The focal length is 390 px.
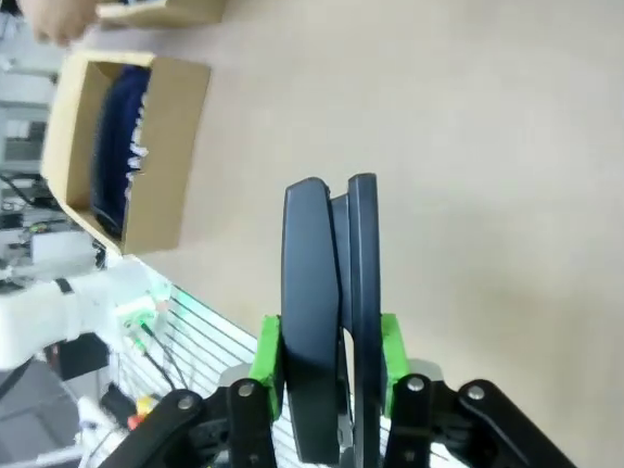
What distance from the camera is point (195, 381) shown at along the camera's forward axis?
726 millimetres

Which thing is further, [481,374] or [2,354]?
[2,354]

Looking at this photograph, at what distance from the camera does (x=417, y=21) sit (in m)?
0.31

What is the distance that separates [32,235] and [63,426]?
205.2 cm

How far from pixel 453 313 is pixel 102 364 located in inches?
95.60

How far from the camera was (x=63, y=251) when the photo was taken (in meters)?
2.17

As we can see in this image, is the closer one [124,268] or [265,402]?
[265,402]

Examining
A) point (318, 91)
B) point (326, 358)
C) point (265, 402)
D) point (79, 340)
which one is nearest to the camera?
point (265, 402)

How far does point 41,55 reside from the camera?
2.48 m

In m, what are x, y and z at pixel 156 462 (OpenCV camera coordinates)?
(-0.037, 0.055, 0.078)

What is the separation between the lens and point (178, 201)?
47.4 centimetres

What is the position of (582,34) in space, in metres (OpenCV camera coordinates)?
(0.224, -0.167, 0.238)

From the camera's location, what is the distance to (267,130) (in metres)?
0.41

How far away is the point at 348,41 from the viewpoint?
1.142ft

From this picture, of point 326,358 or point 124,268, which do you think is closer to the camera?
point 326,358

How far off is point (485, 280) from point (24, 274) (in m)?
2.58

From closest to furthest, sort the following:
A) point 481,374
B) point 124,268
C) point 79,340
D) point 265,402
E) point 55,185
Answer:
point 265,402 < point 481,374 < point 55,185 < point 124,268 < point 79,340

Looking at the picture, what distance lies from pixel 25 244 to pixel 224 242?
2.30m

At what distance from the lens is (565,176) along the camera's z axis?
0.867ft

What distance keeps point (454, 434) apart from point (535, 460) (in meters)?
0.03

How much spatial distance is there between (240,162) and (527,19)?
0.33 metres

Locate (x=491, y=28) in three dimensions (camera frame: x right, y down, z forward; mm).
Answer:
(154, -177, 279)

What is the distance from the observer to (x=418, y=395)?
94 mm
